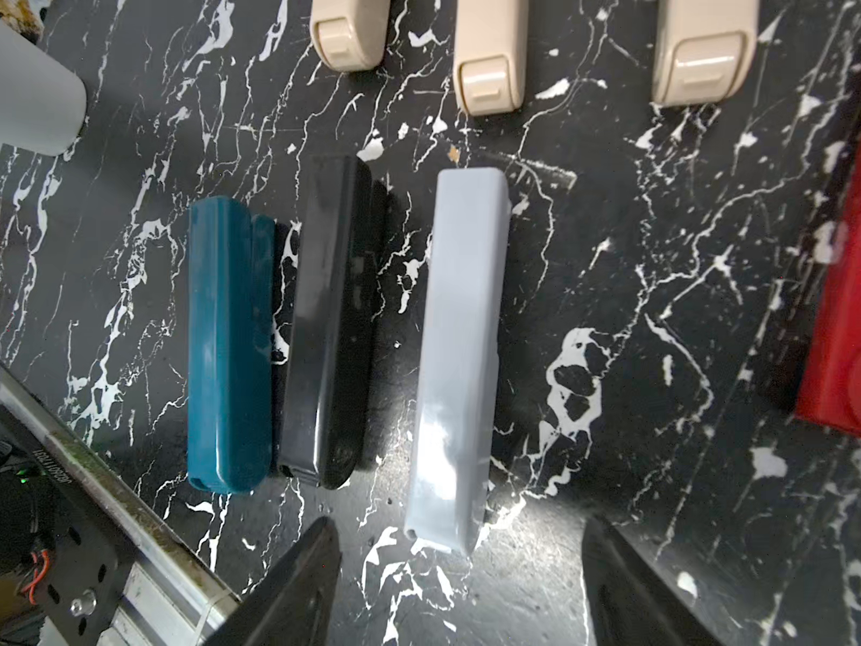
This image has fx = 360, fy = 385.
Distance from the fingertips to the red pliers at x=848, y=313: 5.2 in.
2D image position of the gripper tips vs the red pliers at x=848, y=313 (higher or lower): Lower.
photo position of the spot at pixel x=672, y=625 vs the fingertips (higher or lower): Lower.
